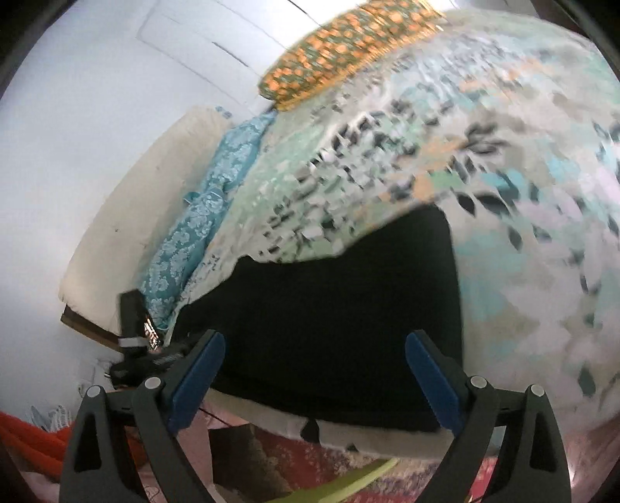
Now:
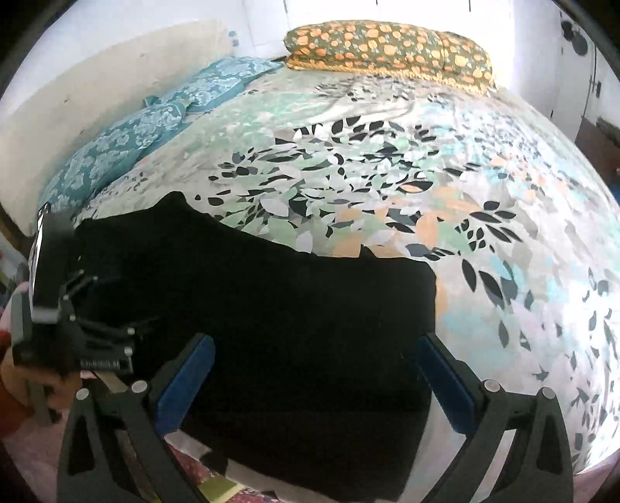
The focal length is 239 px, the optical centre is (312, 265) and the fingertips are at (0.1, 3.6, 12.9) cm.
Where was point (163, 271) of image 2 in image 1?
[251, 315]
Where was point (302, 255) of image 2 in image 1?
[338, 257]
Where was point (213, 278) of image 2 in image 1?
[284, 304]
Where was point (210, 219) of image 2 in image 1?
[273, 264]
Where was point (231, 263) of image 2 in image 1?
[292, 287]
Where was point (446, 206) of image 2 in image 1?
[434, 156]
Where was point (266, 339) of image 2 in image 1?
[326, 332]
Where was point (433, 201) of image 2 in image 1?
[422, 160]
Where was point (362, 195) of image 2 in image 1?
[368, 189]
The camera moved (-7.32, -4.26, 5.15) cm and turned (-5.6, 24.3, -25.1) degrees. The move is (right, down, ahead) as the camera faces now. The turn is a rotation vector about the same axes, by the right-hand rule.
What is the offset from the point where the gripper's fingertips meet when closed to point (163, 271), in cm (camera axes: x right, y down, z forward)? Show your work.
In image 1: (251, 315)
Lens distortion: too large to triangulate
Depth by eye ≈ 23.5 cm
Right of the camera ≈ -17.1 cm
Down from the camera ≈ 0.6 cm
From the fingertips = (right, down, depth) - fingertips = (-17.1, 0.6, 23.5) - (0.1, 3.6, 12.9) = (-17.2, -3.0, 10.6) cm
Between the fingers? no
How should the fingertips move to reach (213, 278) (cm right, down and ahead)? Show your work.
In image 1: (284, 304)
Lens distortion: too large to triangulate
Depth by eye ≈ 21.9 cm
Right of the camera ≈ -9.7 cm
Down from the camera ≈ 1.2 cm
From the fingertips = (right, down, depth) - fingertips = (-9.7, 1.2, 21.9) - (0.1, 3.6, 12.9) = (-9.8, -2.4, 9.0) cm
Between the fingers? no
